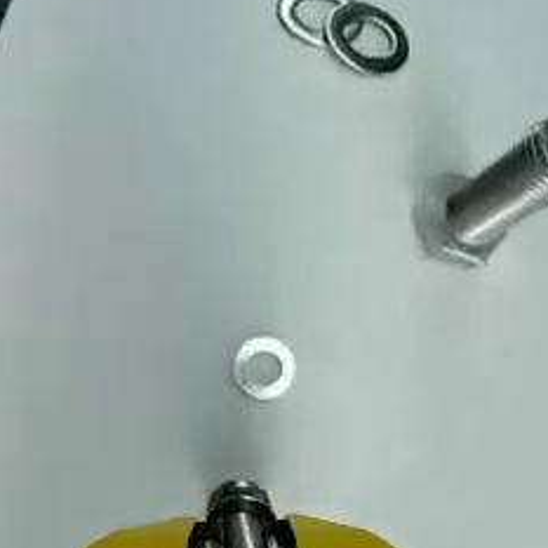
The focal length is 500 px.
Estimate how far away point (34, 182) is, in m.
0.170
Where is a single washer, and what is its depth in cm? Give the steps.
Position in the image: (264, 365)
Opposite edges: (263, 337), (263, 401)
Apparent size = 401 − 337 = 64 px
Actual size ≈ 2.0 cm
Distance = focal length × actual size / apparent size = 500 × 2.0 / 64 = 15.6 cm
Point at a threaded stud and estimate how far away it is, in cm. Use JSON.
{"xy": [509, 189], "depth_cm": 11.8}
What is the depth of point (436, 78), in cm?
18.0
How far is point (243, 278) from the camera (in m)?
0.164
